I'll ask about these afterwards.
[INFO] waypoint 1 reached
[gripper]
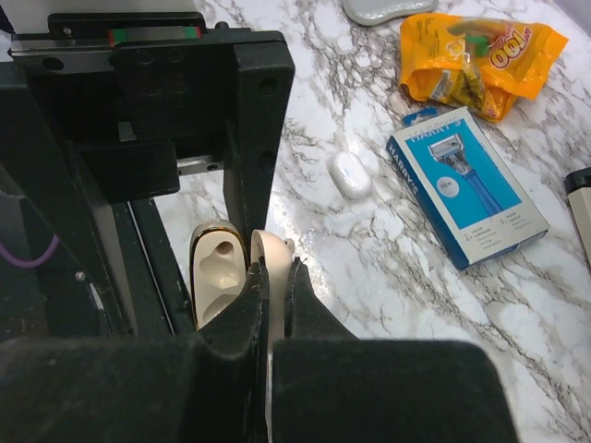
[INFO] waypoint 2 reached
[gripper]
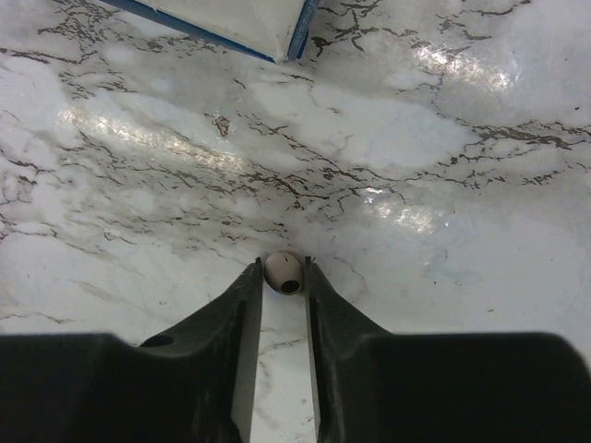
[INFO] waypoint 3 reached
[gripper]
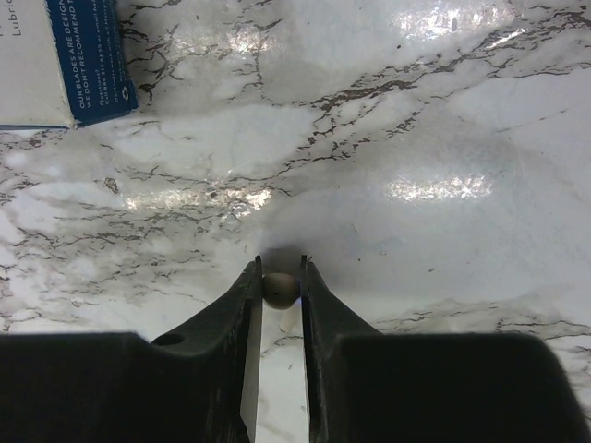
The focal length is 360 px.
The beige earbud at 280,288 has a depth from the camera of 15.0 cm.
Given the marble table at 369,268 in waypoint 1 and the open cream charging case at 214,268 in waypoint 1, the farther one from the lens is the marble table.
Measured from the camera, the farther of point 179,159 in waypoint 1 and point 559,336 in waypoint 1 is point 559,336 in waypoint 1.
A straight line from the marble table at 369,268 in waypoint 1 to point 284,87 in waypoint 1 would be 33.5 cm long.
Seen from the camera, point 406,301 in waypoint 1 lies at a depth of 42.4 cm.
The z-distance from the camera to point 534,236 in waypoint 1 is 42.0 cm.
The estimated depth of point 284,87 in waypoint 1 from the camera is 13.3 cm.
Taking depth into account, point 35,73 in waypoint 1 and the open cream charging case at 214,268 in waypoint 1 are 8.9 cm apart.
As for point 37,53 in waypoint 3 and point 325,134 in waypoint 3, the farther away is point 325,134 in waypoint 3.
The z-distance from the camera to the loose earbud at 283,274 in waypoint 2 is 14.6 cm.
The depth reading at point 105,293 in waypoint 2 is 16.5 cm.
